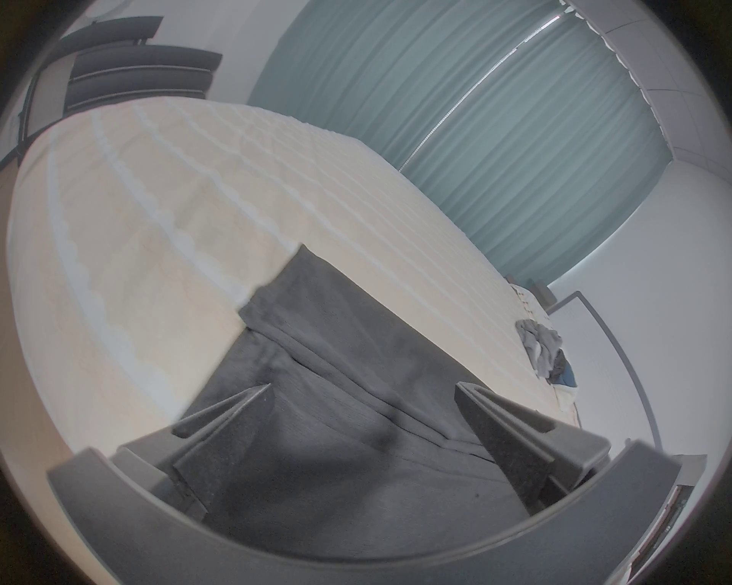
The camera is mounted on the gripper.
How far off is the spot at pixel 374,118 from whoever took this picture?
The depth is 1163 mm.
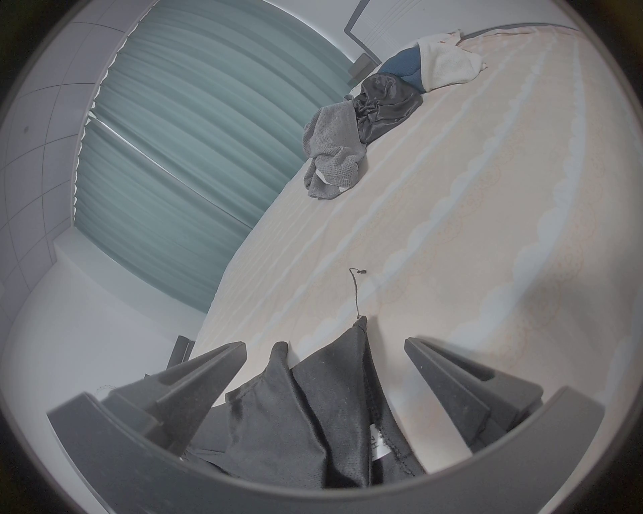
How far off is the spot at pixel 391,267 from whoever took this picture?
The depth is 131 mm.
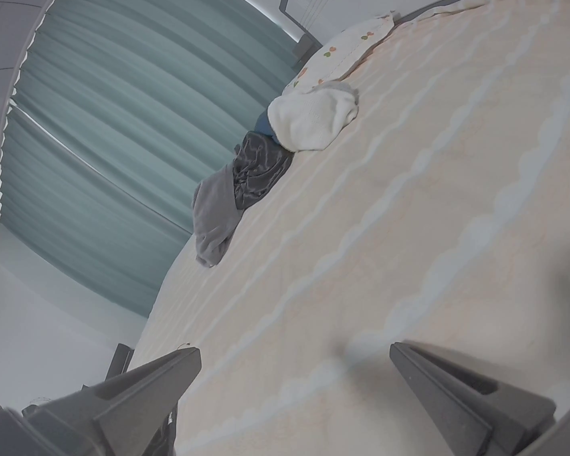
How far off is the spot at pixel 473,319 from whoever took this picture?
The depth is 63 mm.
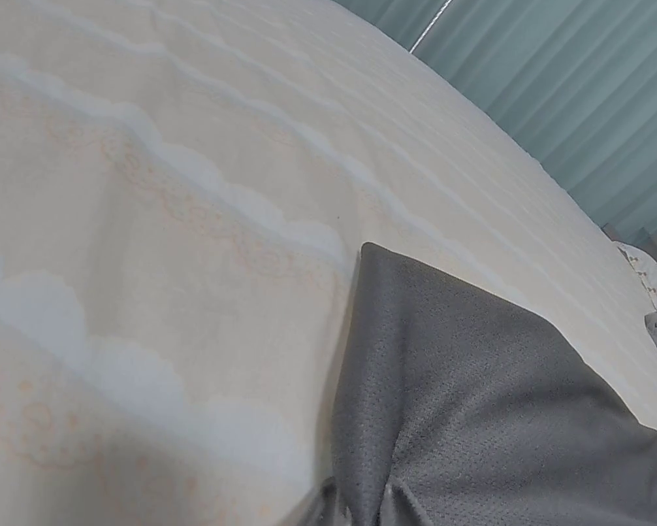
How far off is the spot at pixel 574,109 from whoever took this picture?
The depth is 1211 mm.
